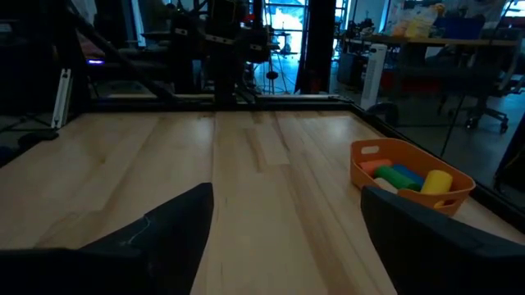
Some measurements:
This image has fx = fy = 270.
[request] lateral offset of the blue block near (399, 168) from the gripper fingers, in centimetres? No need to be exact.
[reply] right 20
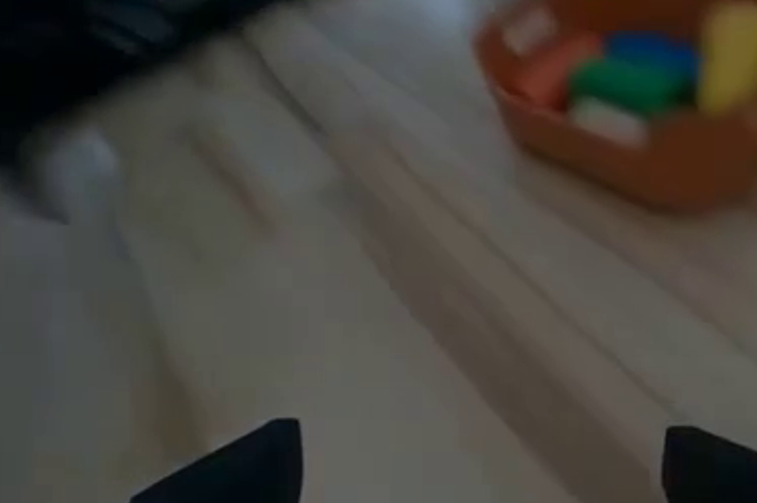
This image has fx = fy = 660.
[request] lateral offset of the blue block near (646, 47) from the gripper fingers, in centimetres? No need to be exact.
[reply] right 10
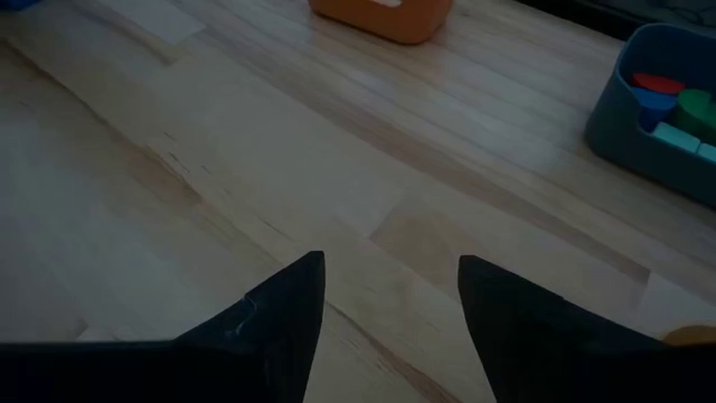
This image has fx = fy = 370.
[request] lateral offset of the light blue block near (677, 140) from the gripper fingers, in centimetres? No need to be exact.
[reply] right 21
